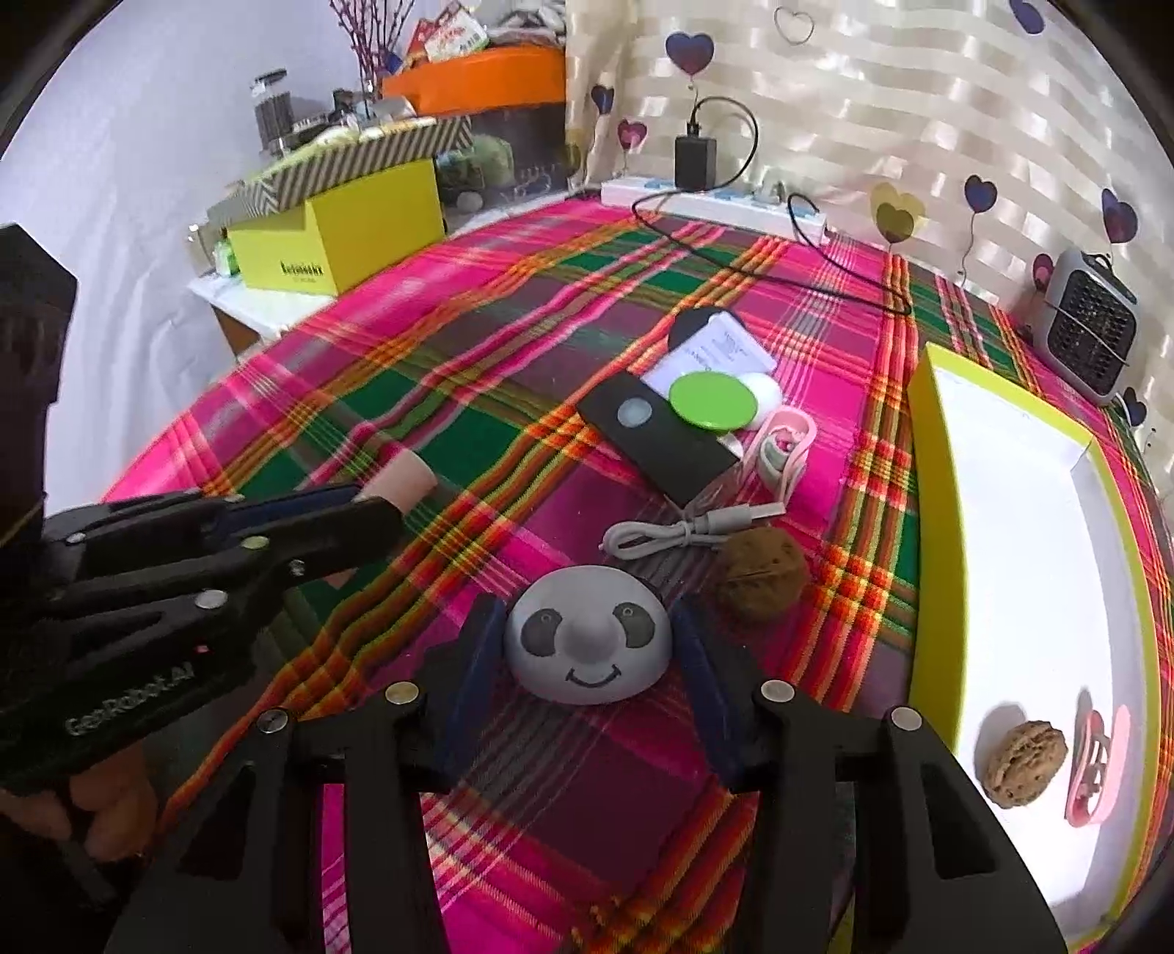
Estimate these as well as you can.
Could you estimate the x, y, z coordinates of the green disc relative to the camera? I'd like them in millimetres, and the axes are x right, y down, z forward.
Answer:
(45, -34, 159)
